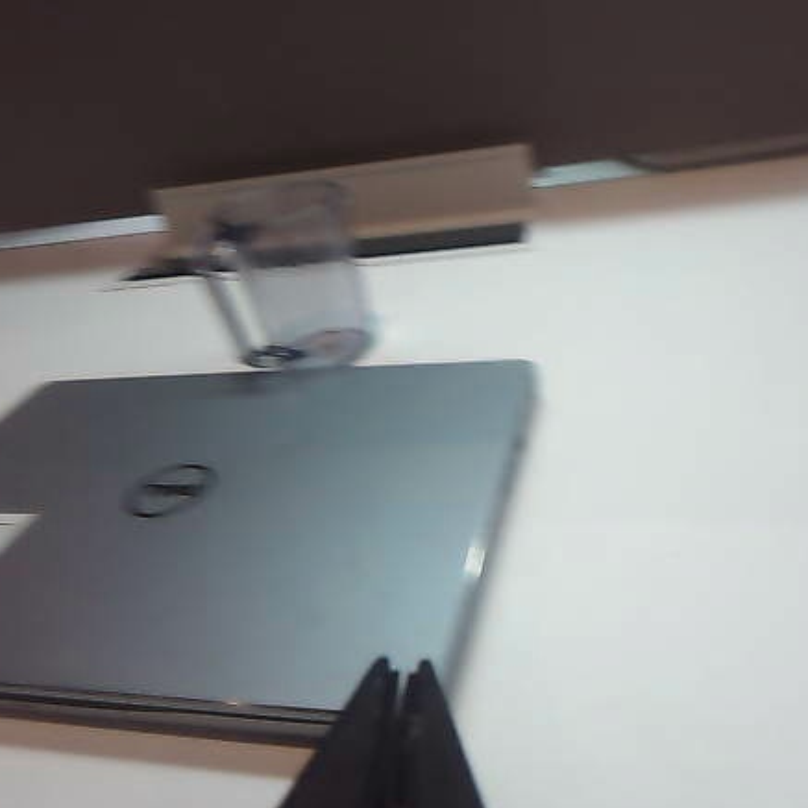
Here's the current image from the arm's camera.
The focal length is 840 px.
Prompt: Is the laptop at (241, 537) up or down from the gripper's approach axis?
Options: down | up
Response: down

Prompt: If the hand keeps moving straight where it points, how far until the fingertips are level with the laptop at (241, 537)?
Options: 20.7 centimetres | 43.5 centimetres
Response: 20.7 centimetres

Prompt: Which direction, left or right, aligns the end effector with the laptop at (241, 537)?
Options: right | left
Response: left

